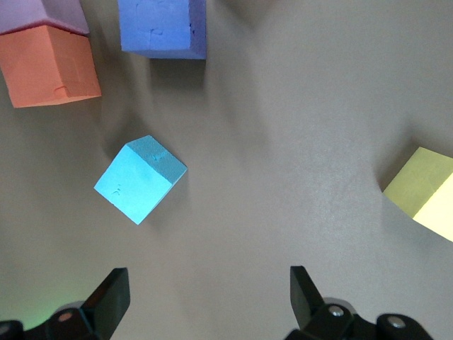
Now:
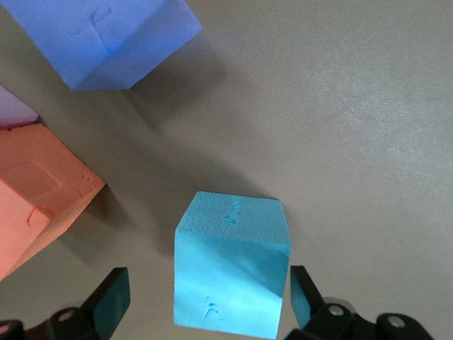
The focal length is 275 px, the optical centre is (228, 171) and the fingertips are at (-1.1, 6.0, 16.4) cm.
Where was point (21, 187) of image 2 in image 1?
[61, 68]
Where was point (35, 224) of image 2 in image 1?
[57, 94]
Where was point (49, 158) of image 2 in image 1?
[81, 62]
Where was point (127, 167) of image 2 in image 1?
[120, 96]
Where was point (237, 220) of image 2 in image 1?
[157, 160]
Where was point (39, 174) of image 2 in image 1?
[73, 68]
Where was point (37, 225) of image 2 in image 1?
[58, 96]
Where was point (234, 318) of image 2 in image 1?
[125, 202]
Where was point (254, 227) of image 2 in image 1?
[163, 167]
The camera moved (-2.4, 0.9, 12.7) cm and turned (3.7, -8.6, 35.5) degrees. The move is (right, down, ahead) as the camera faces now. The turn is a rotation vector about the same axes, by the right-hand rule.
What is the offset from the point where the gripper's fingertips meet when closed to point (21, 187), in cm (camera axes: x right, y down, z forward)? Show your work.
In image 1: (61, 68)
Lens distortion: small
Without the rotation = (61, 68) rotated by (-3.7, 8.6, -35.5) degrees = (92, 187)
Parallax in x = 92 - 21 = 71 px
Pixels from centre = 92 - 228 = -136 px
Depth = (focal length × move right - pixels from centre × move ahead) / parallax = (275 × (-2.4) - (-136) × 12.7) / 71 = (-660 - (-1727.2)) / 71 = 1067.2 / 71 = 15.0 cm
Right of the camera = (x - centre x) × depth / focal length = (21 - 228) × 15.0 / 275 = -11.3 cm
Down from the camera = (y - centre y) × depth / focal length = (187 - 171) × 15.0 / 275 = 0.9 cm
Offset = (right, down, depth) - fingertips = (-11.3, 0.9, 15.0) - (-1.1, 6.0, 16.4) = (-10.2, -5.1, -1.4) cm
Is that point where the fingertips would close? no
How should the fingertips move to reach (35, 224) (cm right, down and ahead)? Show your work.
In image 1: (57, 94)
Lens distortion: small
Without the rotation = (57, 94) rotated by (-3.7, 8.6, -35.5) degrees = (102, 209)
Parallax in x = 102 - 35 = 67 px
Pixels from centre = 102 - 228 = -126 px
Depth = (focal length × move right - pixels from centre × move ahead) / parallax = (275 × (-2.4) - (-126) × 12.7) / 67 = (-660 - (-1600.2)) / 67 = 940.2 / 67 = 14.0 cm
Right of the camera ≈ -10.0 cm
Down from the camera ≈ 2.8 cm
Offset = (right, down, depth) - fingertips = (-10.0, 2.8, 14.0) - (-1.1, 6.0, 16.4) = (-8.9, -3.2, -2.4) cm
Is that point where the fingertips would close? no
